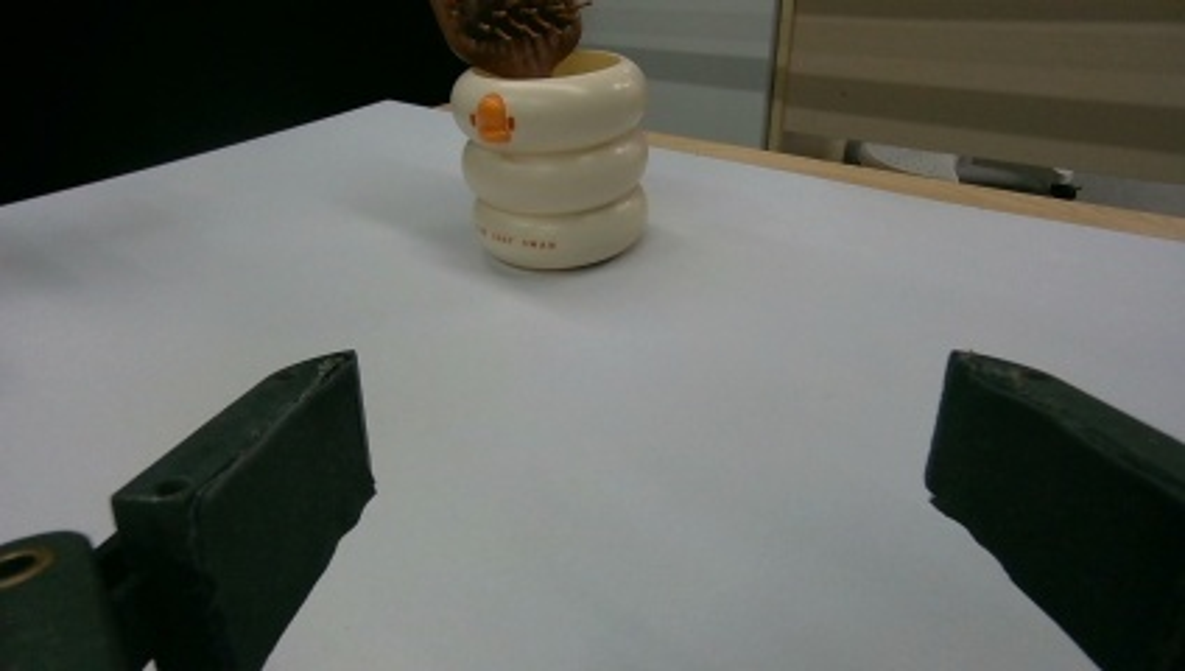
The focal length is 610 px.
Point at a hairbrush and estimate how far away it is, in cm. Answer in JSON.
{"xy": [512, 34], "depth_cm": 30.6}
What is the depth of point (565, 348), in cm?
27.7
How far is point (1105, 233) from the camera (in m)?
0.34
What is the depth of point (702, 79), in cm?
151.2
